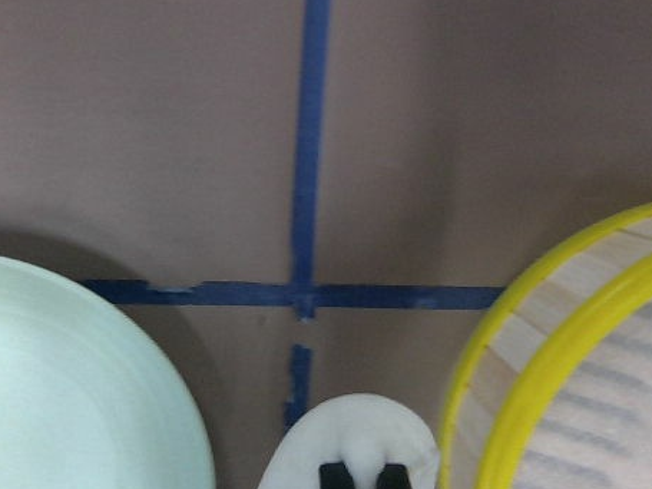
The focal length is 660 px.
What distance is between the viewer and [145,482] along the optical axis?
270 millimetres

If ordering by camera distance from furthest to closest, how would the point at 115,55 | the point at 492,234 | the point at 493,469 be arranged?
the point at 492,234 → the point at 115,55 → the point at 493,469

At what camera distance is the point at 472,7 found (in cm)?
26.6

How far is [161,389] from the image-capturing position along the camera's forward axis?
0.257 metres

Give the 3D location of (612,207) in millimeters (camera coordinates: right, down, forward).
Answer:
(120, -15, 281)

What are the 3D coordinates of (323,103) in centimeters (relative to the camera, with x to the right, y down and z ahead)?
(-0.1, -5.5, 26.5)

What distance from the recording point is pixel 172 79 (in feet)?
0.850

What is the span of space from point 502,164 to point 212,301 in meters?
0.131

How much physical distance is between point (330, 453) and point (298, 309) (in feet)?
0.352

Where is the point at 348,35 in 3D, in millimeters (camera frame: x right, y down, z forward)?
(9, -81, 263)

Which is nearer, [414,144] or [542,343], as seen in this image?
[542,343]

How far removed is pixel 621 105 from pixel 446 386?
0.448 ft

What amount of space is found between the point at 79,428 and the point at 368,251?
14.0 cm

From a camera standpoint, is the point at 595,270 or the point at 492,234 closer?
the point at 595,270

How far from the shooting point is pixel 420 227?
0.904 feet

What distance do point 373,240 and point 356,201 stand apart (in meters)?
0.018

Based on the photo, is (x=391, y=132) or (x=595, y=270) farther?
(x=391, y=132)

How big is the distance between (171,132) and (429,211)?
0.108 meters

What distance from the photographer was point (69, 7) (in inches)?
9.92

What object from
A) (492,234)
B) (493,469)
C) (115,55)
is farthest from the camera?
(492,234)

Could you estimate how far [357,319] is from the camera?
0.914ft

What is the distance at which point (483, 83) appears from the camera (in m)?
0.270

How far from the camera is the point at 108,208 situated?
26.3 centimetres
